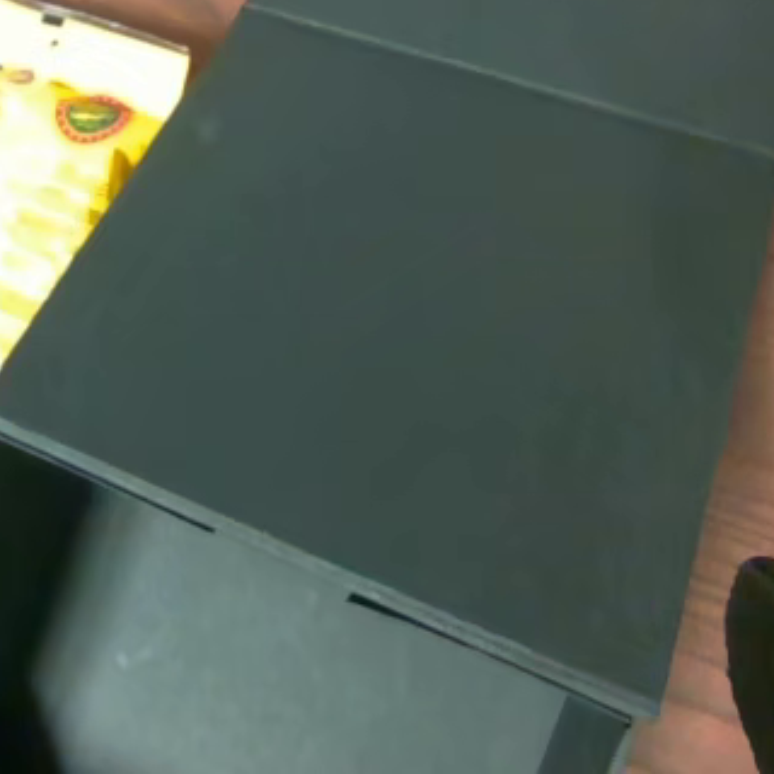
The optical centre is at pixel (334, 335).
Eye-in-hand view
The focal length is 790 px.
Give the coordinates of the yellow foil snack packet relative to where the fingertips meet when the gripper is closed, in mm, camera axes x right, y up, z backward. -108, 123, -196
